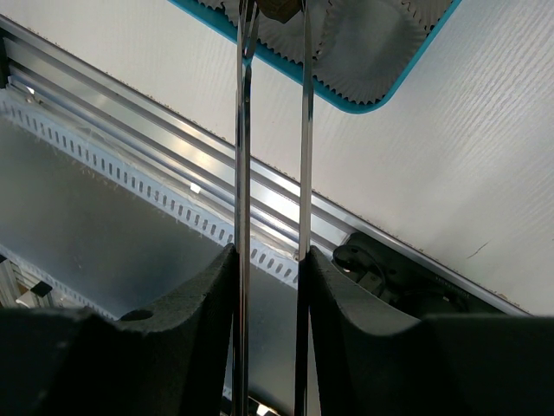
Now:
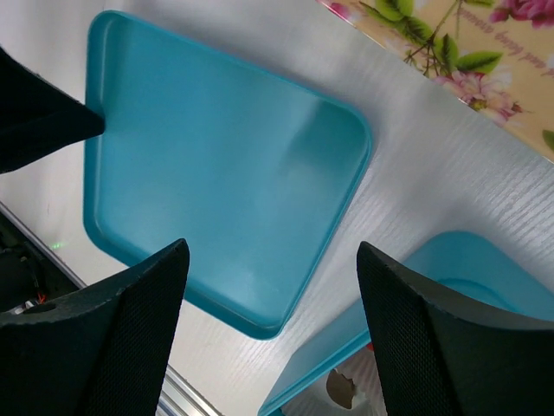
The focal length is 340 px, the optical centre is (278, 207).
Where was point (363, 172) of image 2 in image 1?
out of view
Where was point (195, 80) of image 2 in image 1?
out of view
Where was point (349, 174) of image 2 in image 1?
out of view
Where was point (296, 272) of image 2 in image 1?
out of view
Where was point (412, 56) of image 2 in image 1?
out of view
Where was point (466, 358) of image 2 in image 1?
on the gripper
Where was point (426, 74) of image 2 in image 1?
out of view
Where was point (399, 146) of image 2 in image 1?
out of view
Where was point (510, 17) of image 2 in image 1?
out of view
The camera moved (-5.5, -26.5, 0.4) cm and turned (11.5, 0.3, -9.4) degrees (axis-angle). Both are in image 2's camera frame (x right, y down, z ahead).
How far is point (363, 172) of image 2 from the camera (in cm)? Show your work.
In image 1: out of view, so can't triangulate
Estimated depth ≈ 19.3 cm
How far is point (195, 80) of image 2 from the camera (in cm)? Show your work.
In image 1: out of view, so can't triangulate
Estimated depth ≈ 22.2 cm
